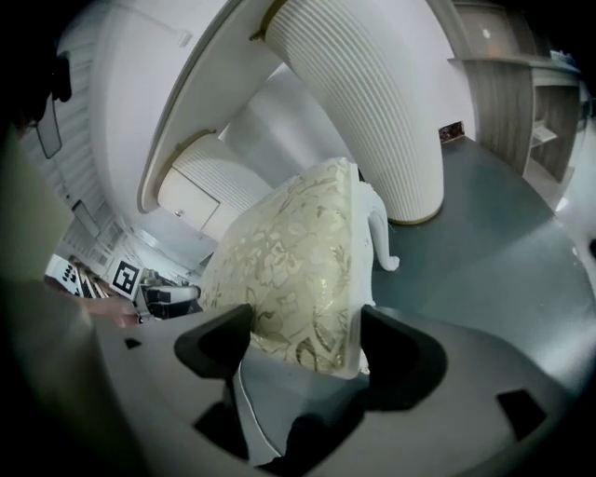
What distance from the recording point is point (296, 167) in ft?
1.544

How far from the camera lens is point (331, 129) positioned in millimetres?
336
